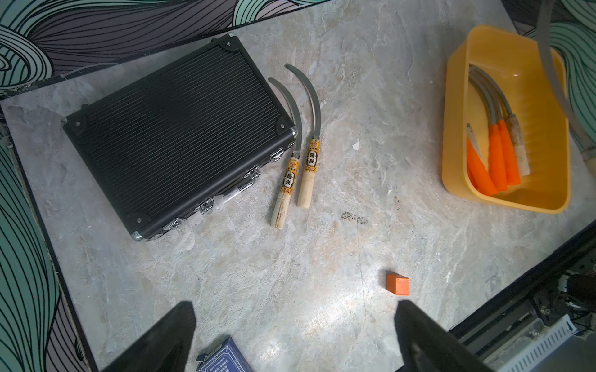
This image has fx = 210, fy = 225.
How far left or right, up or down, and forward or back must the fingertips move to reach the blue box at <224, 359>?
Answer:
Left: 11.2 cm; down: 29.4 cm; forward: 12.2 cm
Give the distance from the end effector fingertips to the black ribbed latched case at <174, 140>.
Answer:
~31.9 cm
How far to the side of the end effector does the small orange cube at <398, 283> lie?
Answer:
Right: 19.4 cm
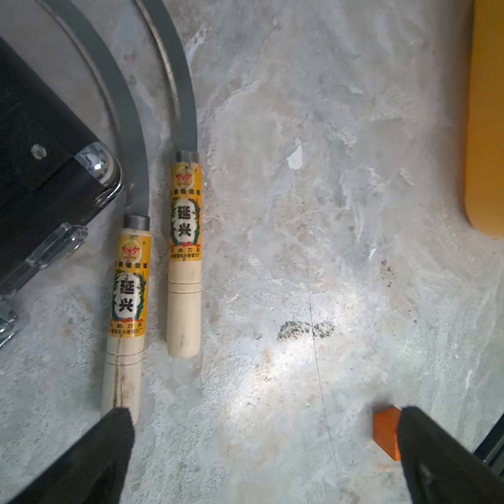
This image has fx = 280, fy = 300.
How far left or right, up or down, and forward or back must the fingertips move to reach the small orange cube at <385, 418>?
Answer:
Right: 12.3 cm; down: 17.7 cm; forward: 12.3 cm
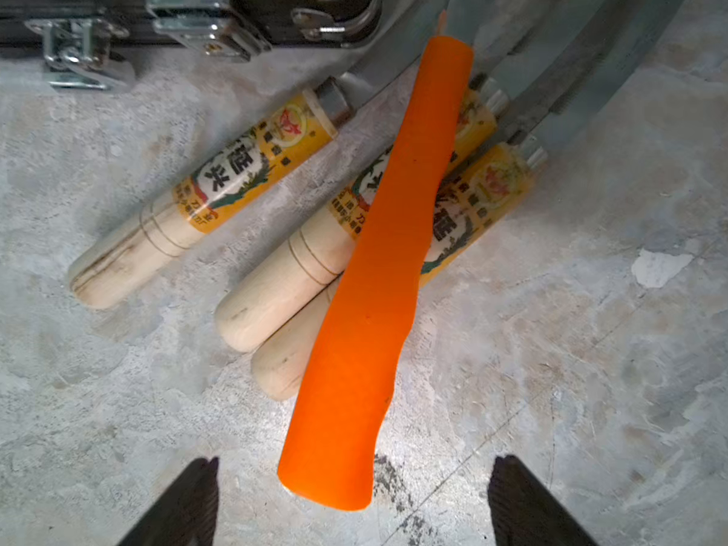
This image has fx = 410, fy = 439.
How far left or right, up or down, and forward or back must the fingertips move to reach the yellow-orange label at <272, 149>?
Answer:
Left: 2.9 cm; up: 5.0 cm; forward: 8.9 cm
